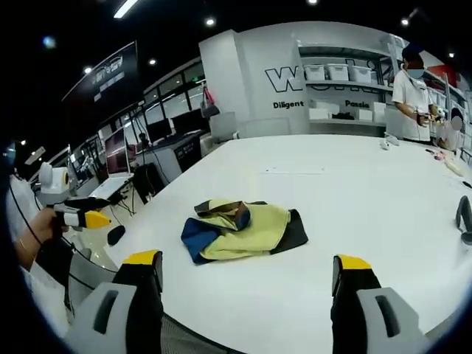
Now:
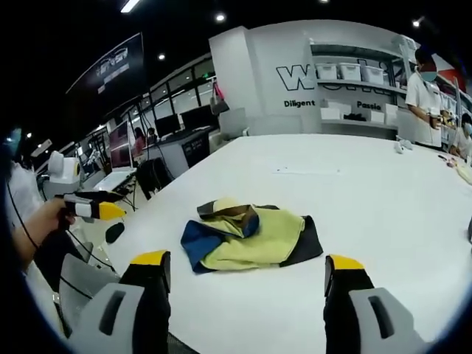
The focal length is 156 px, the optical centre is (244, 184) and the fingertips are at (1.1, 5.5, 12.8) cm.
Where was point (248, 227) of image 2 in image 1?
[241, 221]
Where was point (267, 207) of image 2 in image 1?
[256, 203]
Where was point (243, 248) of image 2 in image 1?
[237, 239]
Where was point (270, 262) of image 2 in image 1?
[262, 250]
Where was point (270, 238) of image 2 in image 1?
[260, 230]
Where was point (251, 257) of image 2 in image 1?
[245, 246]
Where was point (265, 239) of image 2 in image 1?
[256, 230]
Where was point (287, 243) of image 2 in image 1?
[276, 233]
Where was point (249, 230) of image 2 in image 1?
[242, 223]
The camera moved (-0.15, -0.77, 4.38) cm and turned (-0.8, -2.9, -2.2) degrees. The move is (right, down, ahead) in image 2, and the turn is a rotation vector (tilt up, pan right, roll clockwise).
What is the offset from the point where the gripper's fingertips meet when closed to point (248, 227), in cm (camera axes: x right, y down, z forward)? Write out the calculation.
Match in image 1: (241, 221)
Lens distortion: small
Without the rotation = (241, 221) rotated by (0.8, 2.9, 2.2) degrees = (248, 219)
Disparity in y = 219 − 227 = -8 px, too small to triangulate
Estimated depth ≈ 29.6 cm
Right of the camera ≈ 0.8 cm
Down from the camera ≈ 8.5 cm
From the fingertips = (right, down, depth) − fingertips = (0.8, 8.5, 29.6) − (1.1, 5.5, 12.8) = (-0.3, 3.0, 16.8) cm
Between the fingers? no
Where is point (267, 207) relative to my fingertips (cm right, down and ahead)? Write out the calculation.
Match in image 1: (256, 203)
Lens distortion: small
Without the rotation = (256, 203) rotated by (0.8, 2.9, 2.2) degrees = (263, 201)
Disparity in y = 201 − 207 = -6 px, too small to triangulate
Estimated depth ≈ 35.3 cm
Right of the camera ≈ 5.3 cm
Down from the camera ≈ 5.4 cm
From the fingertips = (right, down, depth) − fingertips = (5.3, 5.4, 35.3) − (1.1, 5.5, 12.8) = (4.2, -0.1, 22.5) cm
Between the fingers? no
